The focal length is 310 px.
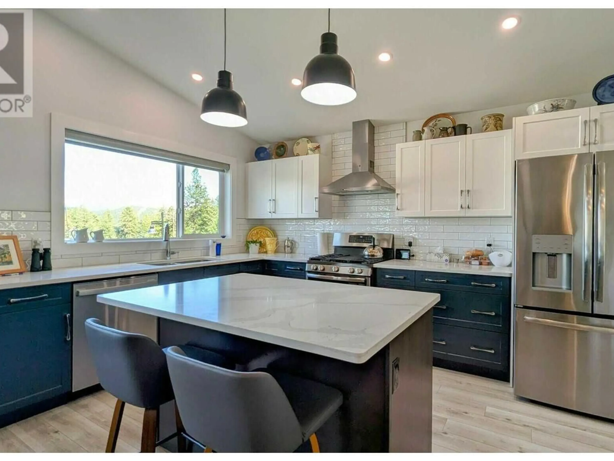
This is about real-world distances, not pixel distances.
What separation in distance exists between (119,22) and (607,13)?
11.8ft

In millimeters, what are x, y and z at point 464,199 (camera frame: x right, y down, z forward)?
(1553, -303, 2898)

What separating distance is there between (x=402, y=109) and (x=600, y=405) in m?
2.96

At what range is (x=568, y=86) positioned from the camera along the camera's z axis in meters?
2.47

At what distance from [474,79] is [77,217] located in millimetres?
3788

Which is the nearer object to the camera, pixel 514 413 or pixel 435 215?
pixel 514 413

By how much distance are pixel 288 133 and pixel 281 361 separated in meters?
3.49

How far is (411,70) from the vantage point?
265 centimetres

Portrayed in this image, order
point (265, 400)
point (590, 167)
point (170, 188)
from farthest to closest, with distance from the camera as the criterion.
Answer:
1. point (170, 188)
2. point (590, 167)
3. point (265, 400)

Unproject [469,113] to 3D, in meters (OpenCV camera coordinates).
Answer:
(1.73, -1.24, 3.13)

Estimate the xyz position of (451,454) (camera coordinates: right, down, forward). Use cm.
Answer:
(72, 110, 147)

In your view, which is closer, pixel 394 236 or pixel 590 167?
pixel 590 167

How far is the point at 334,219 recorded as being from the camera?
4.13m

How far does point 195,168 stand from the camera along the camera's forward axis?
4.05 meters

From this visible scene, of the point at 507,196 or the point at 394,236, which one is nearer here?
the point at 507,196

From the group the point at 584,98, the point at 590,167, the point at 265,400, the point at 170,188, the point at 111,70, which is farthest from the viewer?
the point at 170,188

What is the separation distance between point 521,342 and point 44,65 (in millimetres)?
4322

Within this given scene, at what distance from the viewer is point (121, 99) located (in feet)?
10.6

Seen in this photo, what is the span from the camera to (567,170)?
1.99 metres

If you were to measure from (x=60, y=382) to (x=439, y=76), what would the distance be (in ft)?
12.4

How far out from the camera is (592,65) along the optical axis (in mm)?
2209

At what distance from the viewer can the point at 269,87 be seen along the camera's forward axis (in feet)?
11.0

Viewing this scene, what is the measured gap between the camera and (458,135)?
3004 millimetres
